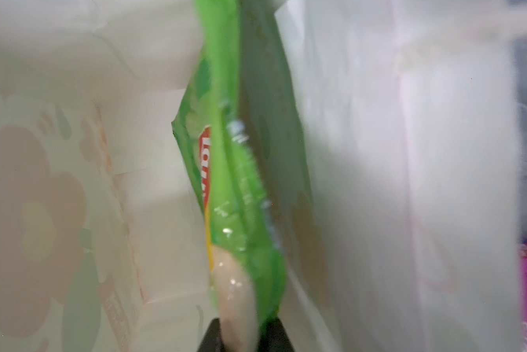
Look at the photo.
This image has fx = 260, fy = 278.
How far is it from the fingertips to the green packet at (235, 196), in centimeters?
It measures 5.1cm.

